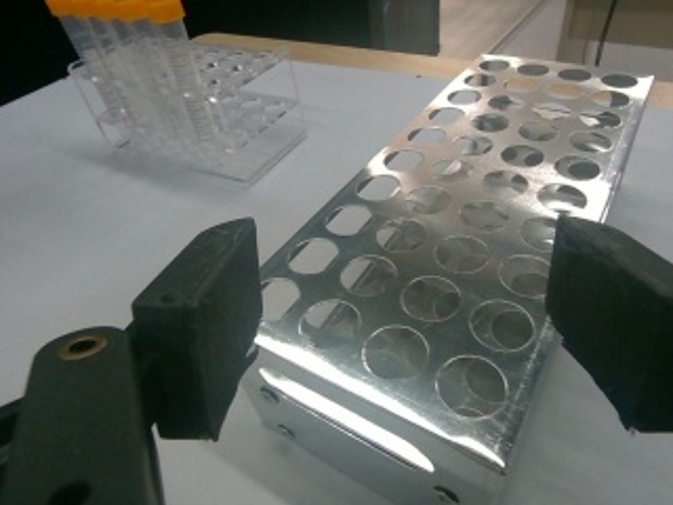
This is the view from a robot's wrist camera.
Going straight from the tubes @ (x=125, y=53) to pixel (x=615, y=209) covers 34.2 cm.
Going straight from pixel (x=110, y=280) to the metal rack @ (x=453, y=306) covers 22.7 cm.
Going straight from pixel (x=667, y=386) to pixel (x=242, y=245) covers 7.9 cm.
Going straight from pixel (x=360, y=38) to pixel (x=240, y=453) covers 154.6 cm.
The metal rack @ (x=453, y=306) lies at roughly 14.3 cm from the camera.
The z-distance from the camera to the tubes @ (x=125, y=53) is 32.6 cm.
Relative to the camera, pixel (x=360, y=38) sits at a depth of 151.7 cm.
